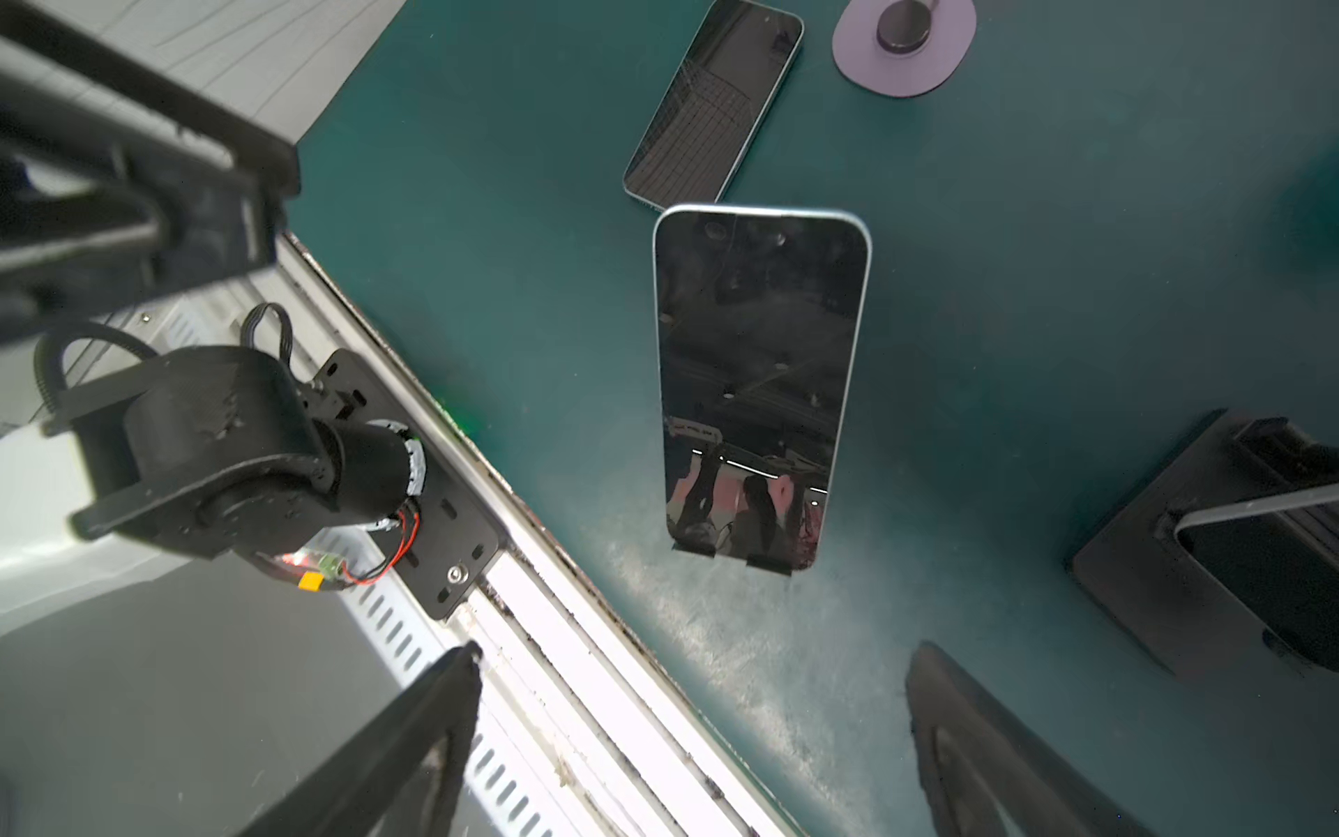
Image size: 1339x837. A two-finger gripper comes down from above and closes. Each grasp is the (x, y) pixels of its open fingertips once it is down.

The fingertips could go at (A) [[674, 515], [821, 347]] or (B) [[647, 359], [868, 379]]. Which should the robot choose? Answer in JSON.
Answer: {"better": "B", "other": "finger_hits_object"}

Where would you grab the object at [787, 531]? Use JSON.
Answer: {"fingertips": [[644, 407], [865, 443]]}

